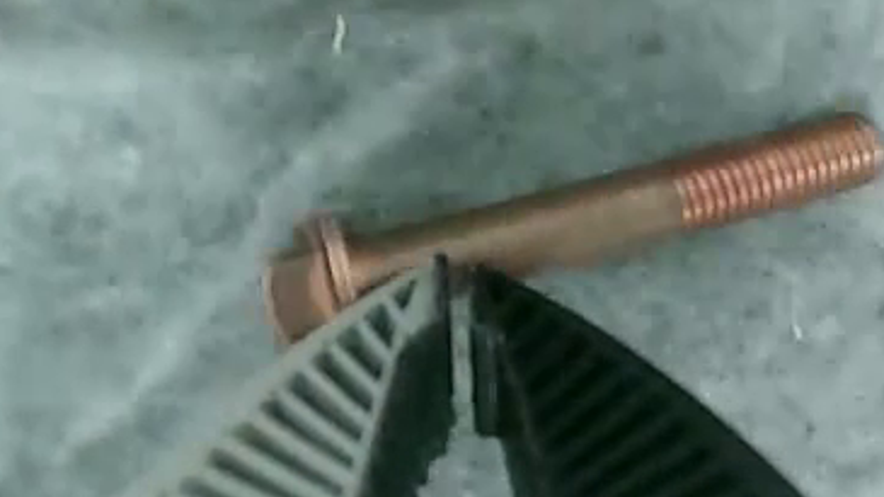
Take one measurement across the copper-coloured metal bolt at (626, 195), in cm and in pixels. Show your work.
Physical span ≈ 7.4 cm
Edges: (266, 288), (878, 131)
Span in pixels = √((878 − 266)² + (288 − 131)²) = 632 px
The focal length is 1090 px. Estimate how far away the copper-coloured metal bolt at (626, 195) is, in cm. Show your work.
Distance = focal length × physical span ÷ span in pixels = 1090 × 7.4 ÷ 632 = 12.8 cm
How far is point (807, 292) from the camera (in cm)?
13.6
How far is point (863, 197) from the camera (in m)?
0.135
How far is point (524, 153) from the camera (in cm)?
13.0
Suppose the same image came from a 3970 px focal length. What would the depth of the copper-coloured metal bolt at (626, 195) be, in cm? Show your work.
Distance = focal length × physical span ÷ span in pixels = 3970 × 7.4 ÷ 632 = 46.5 cm
